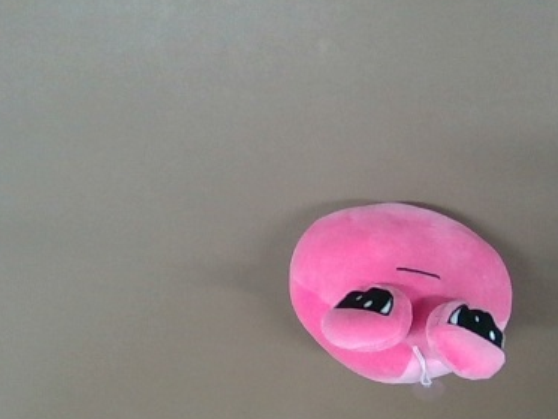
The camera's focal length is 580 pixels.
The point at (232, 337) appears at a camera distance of 0.594 m.
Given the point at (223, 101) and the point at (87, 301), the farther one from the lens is the point at (87, 301).
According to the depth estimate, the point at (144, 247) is 0.588 m from the camera.
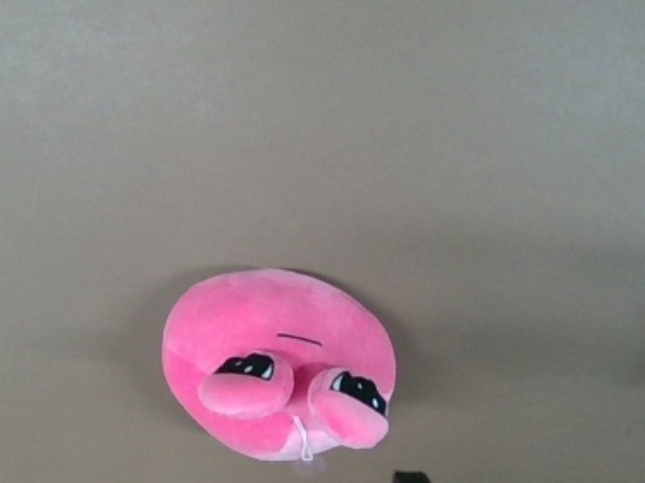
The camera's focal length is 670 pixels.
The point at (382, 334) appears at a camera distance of 0.546 m.
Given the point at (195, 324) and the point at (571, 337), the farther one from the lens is the point at (571, 337).
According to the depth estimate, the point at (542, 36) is 0.566 m from the camera.
